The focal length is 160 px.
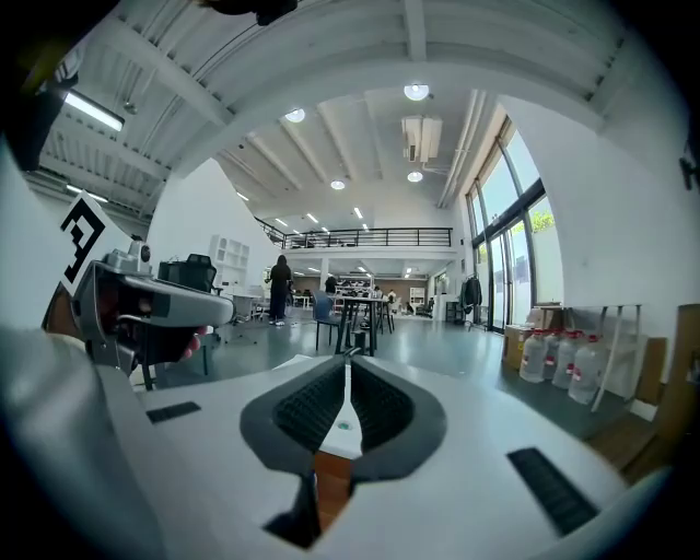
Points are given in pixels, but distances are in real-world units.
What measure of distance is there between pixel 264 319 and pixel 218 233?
2333mm

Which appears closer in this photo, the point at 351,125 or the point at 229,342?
the point at 229,342

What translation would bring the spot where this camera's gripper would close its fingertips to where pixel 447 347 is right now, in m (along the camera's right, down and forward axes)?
(1.595, 1.119, 2.271)

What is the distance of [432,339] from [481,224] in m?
3.655

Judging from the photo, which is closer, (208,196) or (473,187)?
(208,196)

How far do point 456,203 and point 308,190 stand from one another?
665.9 centimetres

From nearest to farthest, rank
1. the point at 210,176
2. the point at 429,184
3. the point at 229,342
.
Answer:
the point at 229,342 < the point at 210,176 < the point at 429,184

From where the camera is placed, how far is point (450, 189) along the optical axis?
4800 millimetres

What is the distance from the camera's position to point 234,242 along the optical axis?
356.5 cm

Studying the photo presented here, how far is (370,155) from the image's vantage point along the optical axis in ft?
17.708

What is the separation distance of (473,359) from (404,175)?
656.1 cm

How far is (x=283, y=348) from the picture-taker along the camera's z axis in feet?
6.576

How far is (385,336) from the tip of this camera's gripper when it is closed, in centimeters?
326.9

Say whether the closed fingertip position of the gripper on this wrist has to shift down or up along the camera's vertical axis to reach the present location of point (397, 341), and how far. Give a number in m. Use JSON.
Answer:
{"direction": "down", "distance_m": 1.108}

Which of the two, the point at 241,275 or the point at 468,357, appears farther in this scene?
the point at 241,275

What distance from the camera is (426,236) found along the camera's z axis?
5976mm

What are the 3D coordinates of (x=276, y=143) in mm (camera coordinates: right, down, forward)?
(-2869, -5037, 4913)

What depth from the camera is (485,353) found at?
75.41 inches

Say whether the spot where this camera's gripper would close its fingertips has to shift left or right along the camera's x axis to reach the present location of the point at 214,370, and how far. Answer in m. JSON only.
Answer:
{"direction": "left", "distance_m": 1.221}

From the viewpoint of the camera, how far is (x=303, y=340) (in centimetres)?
244.9

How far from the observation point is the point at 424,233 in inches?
237.41

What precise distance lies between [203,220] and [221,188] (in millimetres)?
983

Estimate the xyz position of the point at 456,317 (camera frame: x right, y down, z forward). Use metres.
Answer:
(3.480, 1.372, 4.853)

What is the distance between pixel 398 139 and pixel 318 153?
312.3 cm

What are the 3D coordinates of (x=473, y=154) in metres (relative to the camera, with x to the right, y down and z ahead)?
(3.163, -3.183, 3.121)

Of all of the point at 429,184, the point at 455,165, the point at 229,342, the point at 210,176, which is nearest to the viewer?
the point at 229,342

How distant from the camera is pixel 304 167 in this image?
249.52 inches
